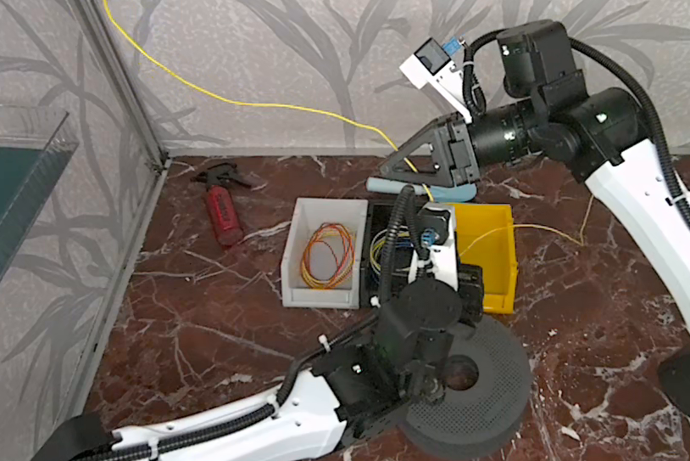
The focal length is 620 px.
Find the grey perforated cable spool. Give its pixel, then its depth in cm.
(497, 401), 84.7 cm
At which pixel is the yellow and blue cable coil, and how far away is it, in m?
(404, 247), 1.081 m
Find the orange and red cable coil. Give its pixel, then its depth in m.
(326, 260), 1.013 m
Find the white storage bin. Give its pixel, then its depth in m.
(325, 252), 1.015 m
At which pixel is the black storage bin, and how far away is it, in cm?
(378, 216), 104.3 cm
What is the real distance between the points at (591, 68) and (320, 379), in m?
0.81
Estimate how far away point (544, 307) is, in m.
1.02
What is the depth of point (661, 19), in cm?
106.6
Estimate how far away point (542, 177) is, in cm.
121.0
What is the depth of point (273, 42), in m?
1.09
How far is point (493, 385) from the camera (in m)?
0.86
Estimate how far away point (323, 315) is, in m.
1.01
